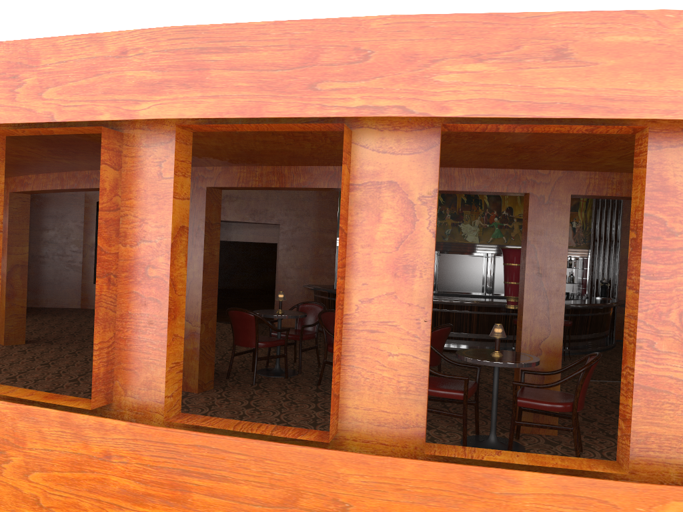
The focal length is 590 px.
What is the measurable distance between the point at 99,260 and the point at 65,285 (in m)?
10.6

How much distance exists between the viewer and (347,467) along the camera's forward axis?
2.59 meters

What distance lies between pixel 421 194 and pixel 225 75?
1.06m

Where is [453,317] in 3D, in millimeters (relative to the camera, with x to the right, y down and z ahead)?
(2221, 1044, 11690)

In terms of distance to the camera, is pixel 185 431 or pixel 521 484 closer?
pixel 521 484

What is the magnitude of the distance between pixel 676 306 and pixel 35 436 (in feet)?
10.4

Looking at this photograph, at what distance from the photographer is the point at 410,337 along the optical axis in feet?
9.01

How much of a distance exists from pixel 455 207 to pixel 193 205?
9.65 metres

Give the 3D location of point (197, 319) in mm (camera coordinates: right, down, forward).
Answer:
(-1428, 551, 5874)

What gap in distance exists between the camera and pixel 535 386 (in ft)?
14.1

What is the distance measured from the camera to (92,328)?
9.84 meters

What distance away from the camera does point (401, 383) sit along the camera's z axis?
2.76 meters

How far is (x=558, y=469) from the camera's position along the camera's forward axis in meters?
2.64

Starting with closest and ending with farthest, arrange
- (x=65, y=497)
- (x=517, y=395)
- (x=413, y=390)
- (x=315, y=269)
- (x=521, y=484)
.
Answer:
1. (x=521, y=484)
2. (x=413, y=390)
3. (x=65, y=497)
4. (x=517, y=395)
5. (x=315, y=269)

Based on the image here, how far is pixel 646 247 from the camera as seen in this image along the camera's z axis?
258 cm

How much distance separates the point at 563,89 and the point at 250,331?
4629 millimetres

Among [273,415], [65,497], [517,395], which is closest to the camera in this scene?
[65,497]

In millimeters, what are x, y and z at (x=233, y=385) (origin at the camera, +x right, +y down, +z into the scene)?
(-1144, 1290, 6280)

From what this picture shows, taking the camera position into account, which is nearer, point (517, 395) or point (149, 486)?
point (149, 486)

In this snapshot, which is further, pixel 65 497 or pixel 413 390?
pixel 65 497

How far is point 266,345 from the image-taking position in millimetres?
6466

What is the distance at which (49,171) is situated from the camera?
687 centimetres

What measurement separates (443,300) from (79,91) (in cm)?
926
